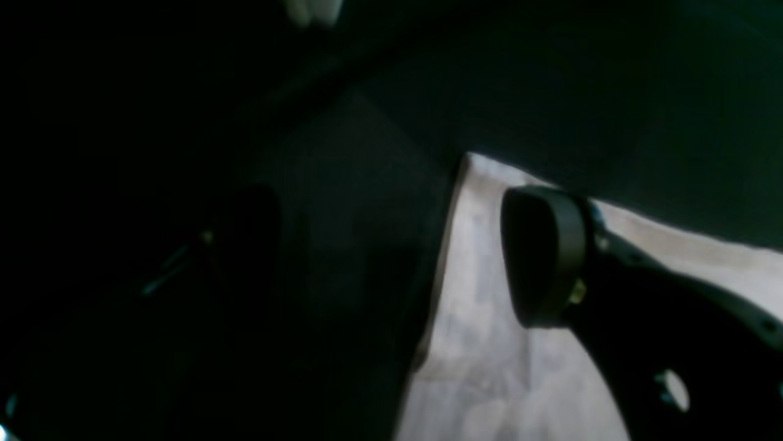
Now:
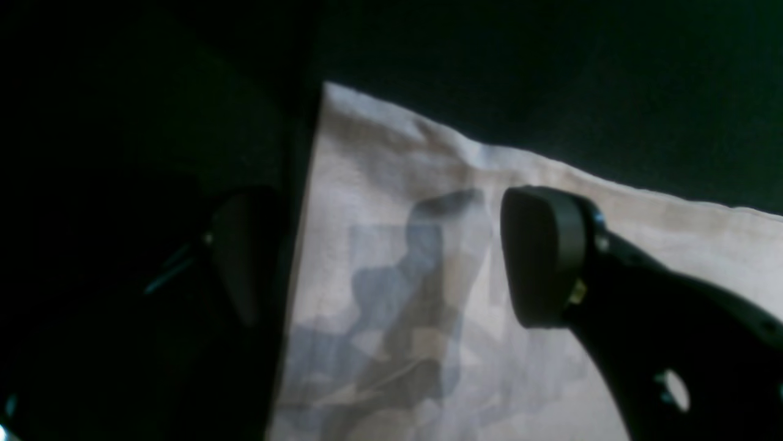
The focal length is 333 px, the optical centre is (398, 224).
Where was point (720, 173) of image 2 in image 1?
[750, 220]
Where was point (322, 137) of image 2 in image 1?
[464, 188]
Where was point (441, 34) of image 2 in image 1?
[546, 117]
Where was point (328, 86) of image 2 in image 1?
[471, 155]
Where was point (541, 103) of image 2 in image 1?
[613, 165]
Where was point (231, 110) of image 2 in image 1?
[403, 166]
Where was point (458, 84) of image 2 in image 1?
[555, 151]
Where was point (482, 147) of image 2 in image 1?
hidden
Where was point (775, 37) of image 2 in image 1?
out of view
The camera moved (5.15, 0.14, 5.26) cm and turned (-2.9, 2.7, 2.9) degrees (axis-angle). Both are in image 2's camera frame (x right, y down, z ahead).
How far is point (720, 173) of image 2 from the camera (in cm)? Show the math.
Match in image 1: (750, 220)
Lens distortion: too large to triangulate
Estimated depth ~ 16.4 cm
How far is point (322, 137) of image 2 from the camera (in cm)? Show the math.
Match in image 1: (464, 188)
Lens distortion: small
Corrected for the turn = (464, 188) rotated by (2.9, -2.7, -2.9) degrees = (446, 168)
Disparity in x = 446 - 322 = 124 px
Pixels from centre = 446 - 398 = 48 px
Depth = (focal length * move right - pixels from centre * move ahead) / disparity = (333 * 5.15 - 48 * 5.26) / 124 = (1714.95 - 252.48) / 124 = 1462.47 / 124 = 11.8 cm
